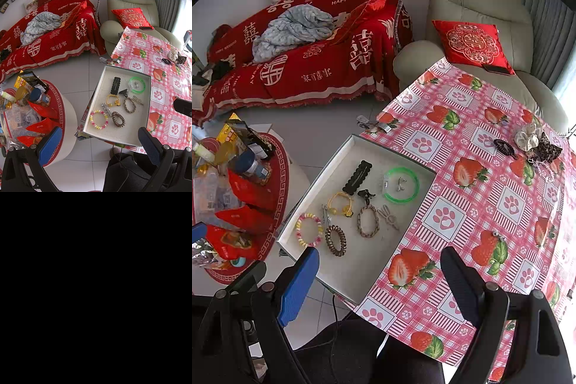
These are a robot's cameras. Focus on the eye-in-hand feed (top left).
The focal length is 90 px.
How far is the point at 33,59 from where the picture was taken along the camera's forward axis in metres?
1.022

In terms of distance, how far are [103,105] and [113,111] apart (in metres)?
0.046

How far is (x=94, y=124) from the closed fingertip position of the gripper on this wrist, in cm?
19.4

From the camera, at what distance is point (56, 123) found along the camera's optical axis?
0.467 meters

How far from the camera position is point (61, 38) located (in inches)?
34.21

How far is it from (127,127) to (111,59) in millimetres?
338

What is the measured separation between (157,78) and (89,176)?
3.296ft

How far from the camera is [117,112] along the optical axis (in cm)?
31.7

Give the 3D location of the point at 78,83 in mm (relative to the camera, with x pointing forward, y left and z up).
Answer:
(1054, 209, 153)

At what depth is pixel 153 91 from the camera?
0.345 m

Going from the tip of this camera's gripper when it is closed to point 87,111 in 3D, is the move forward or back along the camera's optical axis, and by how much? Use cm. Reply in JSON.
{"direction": "forward", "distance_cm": 19.8}

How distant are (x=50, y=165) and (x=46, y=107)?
2.600ft

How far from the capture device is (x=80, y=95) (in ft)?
3.241

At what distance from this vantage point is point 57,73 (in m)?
1.163

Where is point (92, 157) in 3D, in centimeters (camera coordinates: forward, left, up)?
(72.8, 4.2, -58.8)

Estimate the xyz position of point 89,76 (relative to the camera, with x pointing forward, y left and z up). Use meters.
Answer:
(1.068, 0.082, 0.231)

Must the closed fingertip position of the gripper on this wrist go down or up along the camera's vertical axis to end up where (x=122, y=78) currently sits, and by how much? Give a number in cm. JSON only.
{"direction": "up", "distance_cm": 12.1}

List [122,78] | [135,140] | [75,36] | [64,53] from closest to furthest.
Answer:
[135,140] < [122,78] < [75,36] < [64,53]

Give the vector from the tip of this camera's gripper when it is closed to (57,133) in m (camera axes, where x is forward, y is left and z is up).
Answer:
(-0.036, 0.050, -0.001)

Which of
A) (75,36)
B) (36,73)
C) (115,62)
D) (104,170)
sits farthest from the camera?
(36,73)

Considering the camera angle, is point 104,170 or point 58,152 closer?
point 58,152

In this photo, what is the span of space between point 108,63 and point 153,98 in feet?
0.878

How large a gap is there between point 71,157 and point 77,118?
0.425 m

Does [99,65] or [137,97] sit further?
[99,65]

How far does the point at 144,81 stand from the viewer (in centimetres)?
36.0

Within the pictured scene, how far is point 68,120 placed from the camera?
1.952ft

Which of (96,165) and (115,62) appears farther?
(96,165)
